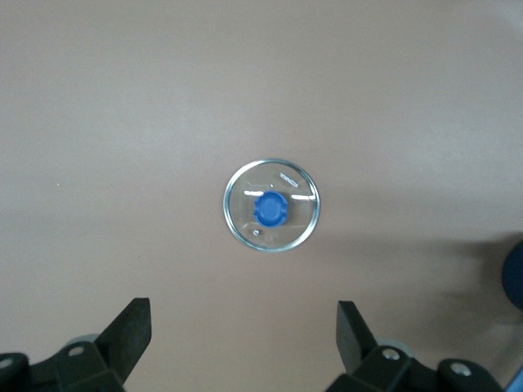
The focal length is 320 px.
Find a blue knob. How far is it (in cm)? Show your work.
Location: (271, 206)
Edges: (269, 227), (272, 191)
Size in the image = √((272 − 269)² + (227 − 191)²) = 36 px
Real size ≈ 5.9 cm
Distance from the camera = focal length × real size / size in the image = 320 × 5.9 / 36 = 52.4 cm
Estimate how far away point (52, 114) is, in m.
0.58
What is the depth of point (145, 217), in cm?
59.6
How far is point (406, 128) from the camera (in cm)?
55.4
